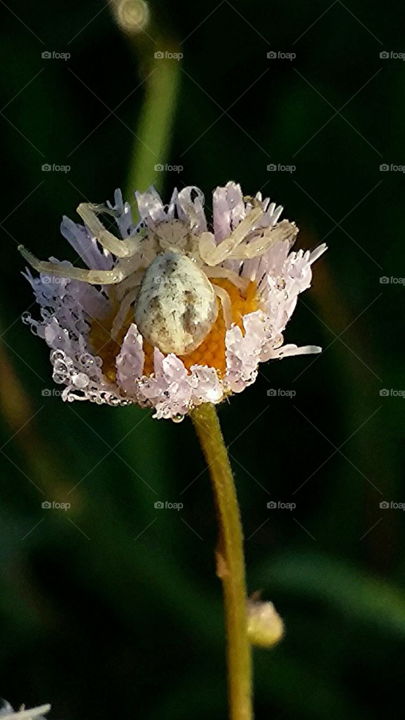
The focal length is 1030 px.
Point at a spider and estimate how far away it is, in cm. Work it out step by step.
Pixel: (172, 272)
Edge pixels: (34, 268), (291, 242)
Size in pixels = √((291 - 34)² + (268 - 242)²) = 258 px
Real size ≈ 1.2 cm
Distance = focal length × real size / size in pixels = 1030 × 1.2 / 258 = 4.8 cm
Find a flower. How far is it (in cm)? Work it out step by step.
Pixel: (172, 298)
Edge pixels: (41, 337), (325, 249)
Size in pixels = √((325 - 41)² + (337 - 249)²) = 297 px
Real size ≈ 1.4 cm
Distance = focal length × real size / size in pixels = 1030 × 1.4 / 297 = 4.9 cm
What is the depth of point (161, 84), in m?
0.067
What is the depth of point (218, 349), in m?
0.046
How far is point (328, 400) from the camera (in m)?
0.068
